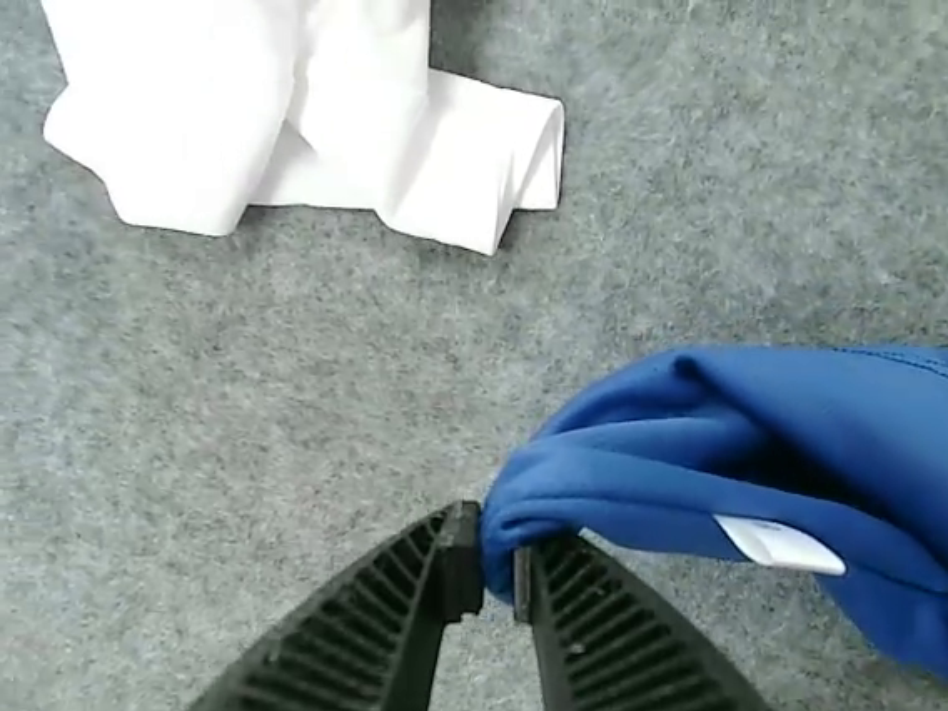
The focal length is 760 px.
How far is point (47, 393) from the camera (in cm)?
23.5
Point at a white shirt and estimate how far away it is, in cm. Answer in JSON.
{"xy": [284, 117], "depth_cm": 19.8}
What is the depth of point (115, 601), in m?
0.24
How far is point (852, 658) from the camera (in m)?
0.22
